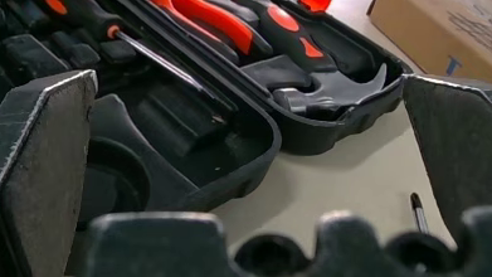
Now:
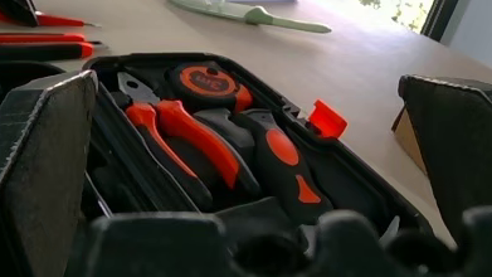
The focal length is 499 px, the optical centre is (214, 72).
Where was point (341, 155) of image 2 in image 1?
[331, 24]
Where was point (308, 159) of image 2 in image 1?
[305, 27]
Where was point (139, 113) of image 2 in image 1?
out of view
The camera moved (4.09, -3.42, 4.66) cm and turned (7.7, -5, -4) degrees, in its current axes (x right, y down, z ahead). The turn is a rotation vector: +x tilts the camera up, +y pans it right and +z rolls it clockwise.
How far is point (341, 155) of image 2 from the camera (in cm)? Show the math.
Same point in image 1: (331, 24)
Lens distortion: small
Without the rotation = (331, 24) rotated by (-7.7, 5, 4) degrees = (378, 101)
Disparity in y = 101 - 155 = -54 px
Pixels from centre = 101 - 72 = 29 px
Depth = (focal length · move down - pixels from centre · move ahead) / disparity = (499 · (-3.42) - 29 · 4.66) / (-54) = (-1706.58 - 135.14) / (-54) = -1841.72 / (-54) = 34.1 cm
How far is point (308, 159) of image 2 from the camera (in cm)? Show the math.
Same point in image 1: (305, 27)
Lens distortion: small
Without the rotation = (305, 27) rotated by (-7.7, 5, 4) degrees = (351, 102)
Disparity in y = 102 - 159 = -57 px
Pixels from centre = 102 - 72 = 30 px
Depth = (focal length · move down - pixels from centre · move ahead) / disparity = (499 · (-3.42) - 30 · 4.66) / (-57) = (-1706.58 - 139.8) / (-57) = -1846.38 / (-57) = 32.4 cm
